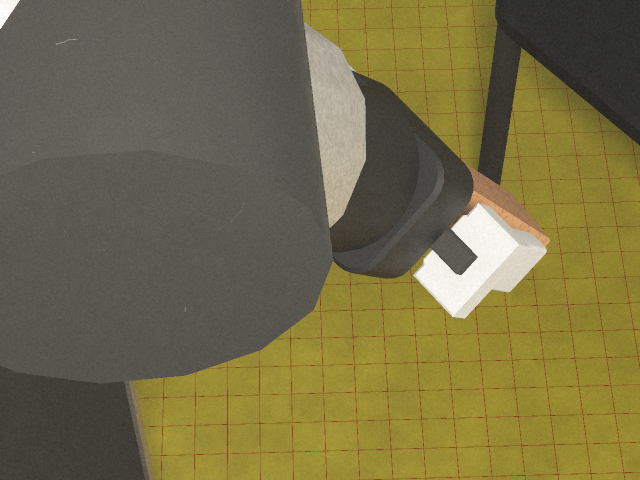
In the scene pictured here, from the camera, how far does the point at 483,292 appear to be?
1.795ft

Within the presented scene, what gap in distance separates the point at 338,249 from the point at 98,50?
0.176 meters

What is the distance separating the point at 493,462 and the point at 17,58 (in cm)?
151.2

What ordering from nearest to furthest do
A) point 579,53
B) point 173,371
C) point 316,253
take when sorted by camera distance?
point 316,253 → point 173,371 → point 579,53

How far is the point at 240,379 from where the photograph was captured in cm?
187.5

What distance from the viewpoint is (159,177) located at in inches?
13.60

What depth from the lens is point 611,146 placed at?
81.32 inches

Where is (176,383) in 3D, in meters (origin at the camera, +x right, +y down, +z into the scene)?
(-0.169, 0.169, 1.872)

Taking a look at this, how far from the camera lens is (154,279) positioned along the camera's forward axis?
37.9cm

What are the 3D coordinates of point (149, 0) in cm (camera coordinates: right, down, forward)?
(-3.9, -5.4, 36.2)

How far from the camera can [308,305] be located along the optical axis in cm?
39.5

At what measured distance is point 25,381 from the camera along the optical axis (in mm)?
730

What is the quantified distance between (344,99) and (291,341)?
147.2 centimetres

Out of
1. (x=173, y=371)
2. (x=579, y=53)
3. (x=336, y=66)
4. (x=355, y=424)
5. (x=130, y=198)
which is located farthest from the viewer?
(x=355, y=424)

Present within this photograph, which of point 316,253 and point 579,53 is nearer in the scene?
point 316,253

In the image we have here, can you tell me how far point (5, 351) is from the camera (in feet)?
1.310

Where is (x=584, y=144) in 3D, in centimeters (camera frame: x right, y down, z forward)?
(34.4, -12.4, 206.7)

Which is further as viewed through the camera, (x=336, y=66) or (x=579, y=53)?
(x=579, y=53)

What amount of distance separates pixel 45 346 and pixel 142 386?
148.4 cm

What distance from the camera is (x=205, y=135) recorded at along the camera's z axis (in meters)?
0.346

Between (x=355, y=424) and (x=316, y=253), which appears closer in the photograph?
(x=316, y=253)

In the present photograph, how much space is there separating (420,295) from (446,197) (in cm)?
142.5

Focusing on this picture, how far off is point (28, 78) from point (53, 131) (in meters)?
0.018
